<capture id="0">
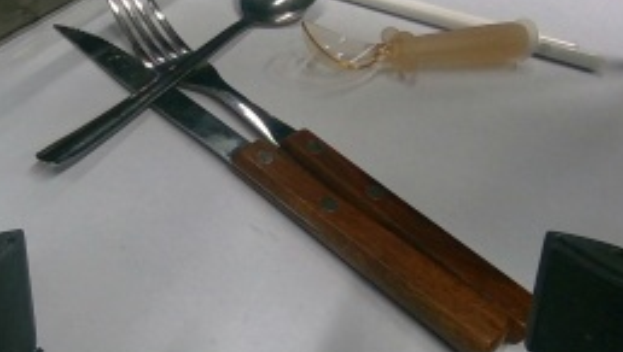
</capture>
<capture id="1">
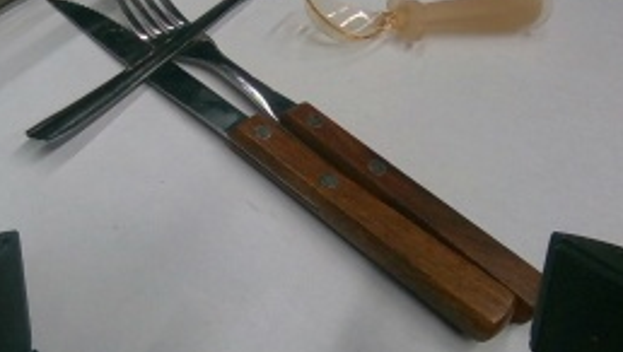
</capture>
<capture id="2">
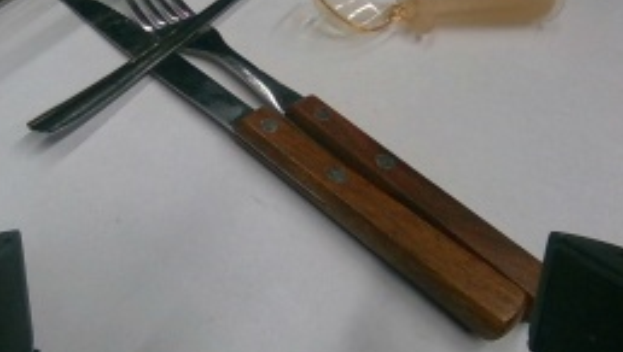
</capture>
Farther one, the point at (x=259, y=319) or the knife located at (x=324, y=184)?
knife located at (x=324, y=184)
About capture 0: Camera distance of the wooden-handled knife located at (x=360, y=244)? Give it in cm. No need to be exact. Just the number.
16
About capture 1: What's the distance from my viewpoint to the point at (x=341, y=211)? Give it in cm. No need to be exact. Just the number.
16
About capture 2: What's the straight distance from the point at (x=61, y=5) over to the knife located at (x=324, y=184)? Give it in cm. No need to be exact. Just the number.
13
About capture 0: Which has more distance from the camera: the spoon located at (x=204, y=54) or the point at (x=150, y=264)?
spoon located at (x=204, y=54)
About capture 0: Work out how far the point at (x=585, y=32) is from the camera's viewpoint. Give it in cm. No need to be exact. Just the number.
34
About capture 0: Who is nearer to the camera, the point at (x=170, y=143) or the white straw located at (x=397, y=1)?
point at (x=170, y=143)
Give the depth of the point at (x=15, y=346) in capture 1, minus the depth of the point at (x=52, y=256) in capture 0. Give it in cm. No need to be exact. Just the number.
-7
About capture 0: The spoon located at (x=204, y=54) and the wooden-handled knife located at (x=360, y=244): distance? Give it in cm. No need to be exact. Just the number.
11
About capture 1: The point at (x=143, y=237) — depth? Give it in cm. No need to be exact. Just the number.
15
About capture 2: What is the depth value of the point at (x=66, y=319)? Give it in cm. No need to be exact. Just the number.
12
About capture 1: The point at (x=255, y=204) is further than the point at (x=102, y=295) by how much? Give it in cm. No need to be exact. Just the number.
3
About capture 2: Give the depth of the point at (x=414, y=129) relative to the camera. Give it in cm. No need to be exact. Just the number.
20
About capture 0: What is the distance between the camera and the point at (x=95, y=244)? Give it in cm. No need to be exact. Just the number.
15
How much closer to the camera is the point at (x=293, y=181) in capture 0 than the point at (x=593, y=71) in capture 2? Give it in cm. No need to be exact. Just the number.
9
